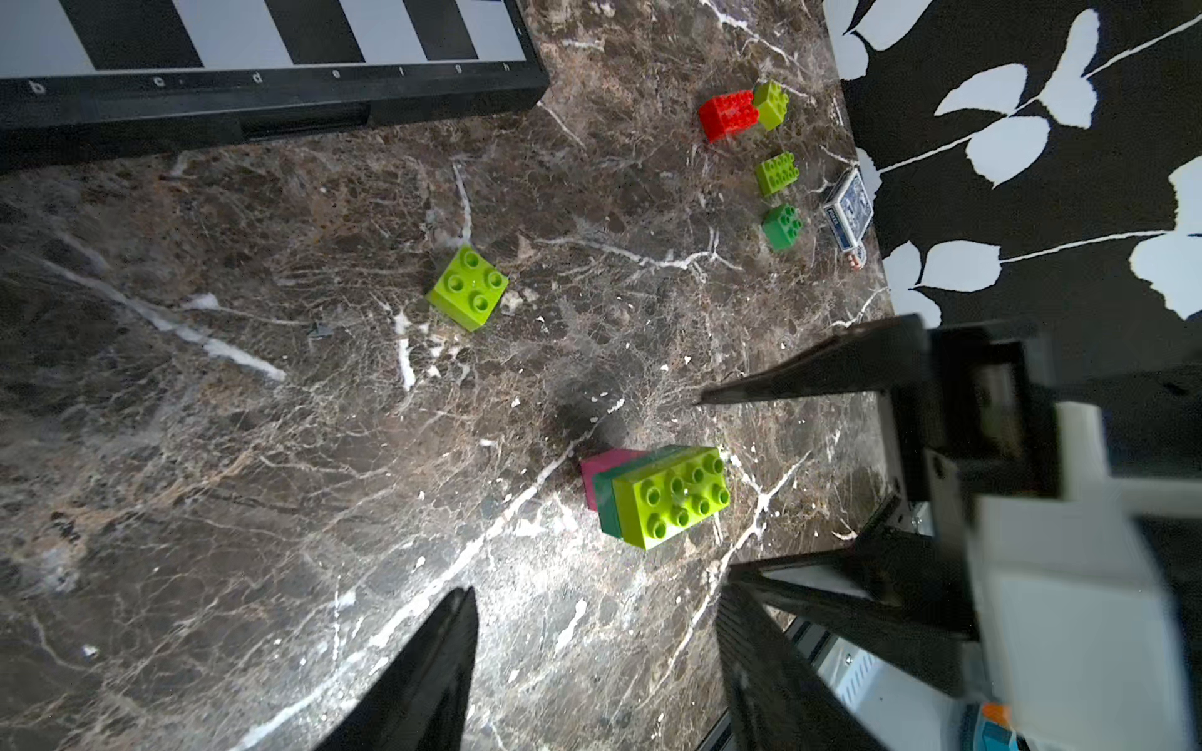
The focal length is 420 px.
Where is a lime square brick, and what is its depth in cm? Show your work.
Position in the image: (469, 288)
Edges: (450, 316), (489, 263)
Size in the image = √((489 - 450)² + (316 - 263)²) = 66 px
True size ≈ 3.5 cm
Distance from the camera = focal length · true size / size in the image = 420 · 3.5 / 66 = 22.3 cm
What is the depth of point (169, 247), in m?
0.176
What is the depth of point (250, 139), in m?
0.192
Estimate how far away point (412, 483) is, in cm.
22.1
